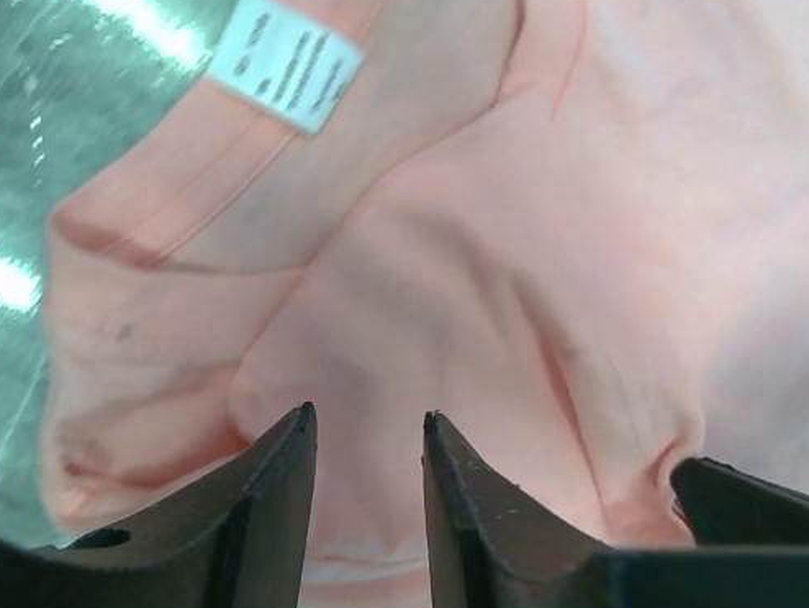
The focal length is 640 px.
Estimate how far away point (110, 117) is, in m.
0.163
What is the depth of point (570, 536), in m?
0.080
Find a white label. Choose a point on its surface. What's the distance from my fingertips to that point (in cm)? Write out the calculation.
Where the fingertips would meet: pixel (368, 424), depth ≈ 14.9 cm
White label: pixel (287, 61), depth ≈ 16.3 cm
Ahead = object depth − fingertip depth = 16.3 − 14.9 = 1.4 cm
Right of the fingertips ≈ -2.1 cm
Down from the fingertips ≈ -9.1 cm
Straight-line distance = √(ahead² + right² + down²) = √(1.4² + (-2.1)² + (-9.1)²) = 9.4 cm
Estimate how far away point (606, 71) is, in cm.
20.5
